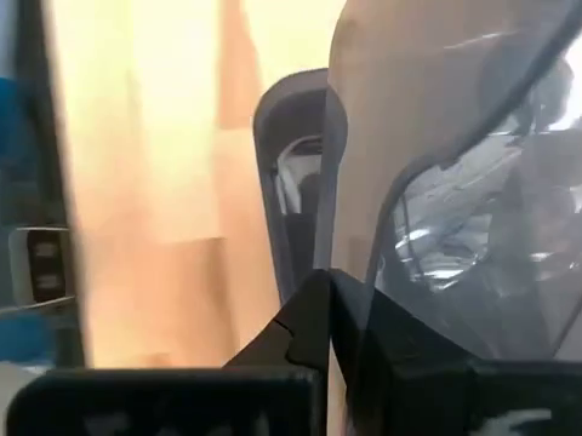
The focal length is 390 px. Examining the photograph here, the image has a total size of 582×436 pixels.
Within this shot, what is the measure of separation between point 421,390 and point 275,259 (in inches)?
8.17

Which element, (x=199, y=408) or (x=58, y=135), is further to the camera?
(x=58, y=135)

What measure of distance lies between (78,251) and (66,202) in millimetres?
32

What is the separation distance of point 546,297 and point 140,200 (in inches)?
10.90

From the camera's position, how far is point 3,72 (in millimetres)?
257

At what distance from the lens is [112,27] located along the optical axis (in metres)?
0.261

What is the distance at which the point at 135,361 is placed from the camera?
9.84 inches

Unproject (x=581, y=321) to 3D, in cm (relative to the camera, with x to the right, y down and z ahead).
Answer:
(19.7, 7.0, 26.1)

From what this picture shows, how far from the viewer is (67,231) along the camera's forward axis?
245 mm

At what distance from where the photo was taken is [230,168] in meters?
0.259

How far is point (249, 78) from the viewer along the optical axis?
26.2 centimetres

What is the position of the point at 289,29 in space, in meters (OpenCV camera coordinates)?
(-0.001, -0.127, 0.264)

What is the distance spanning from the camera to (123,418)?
36 millimetres

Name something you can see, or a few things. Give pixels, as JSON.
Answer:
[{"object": "smoky grey basket", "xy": [471, 182]}]

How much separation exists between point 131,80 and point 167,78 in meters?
0.024

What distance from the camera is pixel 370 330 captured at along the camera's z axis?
71 mm

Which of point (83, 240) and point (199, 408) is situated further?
point (83, 240)
